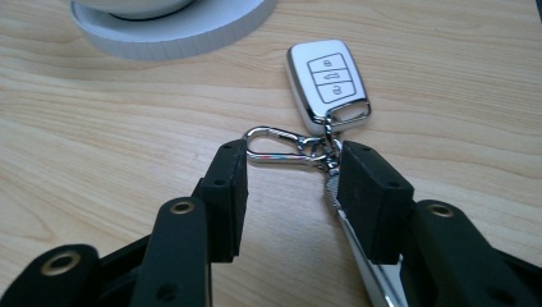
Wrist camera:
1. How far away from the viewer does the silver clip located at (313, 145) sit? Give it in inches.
About 5.7 in.
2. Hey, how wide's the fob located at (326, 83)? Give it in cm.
About 3.8 cm.
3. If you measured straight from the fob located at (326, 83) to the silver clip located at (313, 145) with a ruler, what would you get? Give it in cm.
About 3.5 cm.
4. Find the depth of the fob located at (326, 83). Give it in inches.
About 6.0 in.
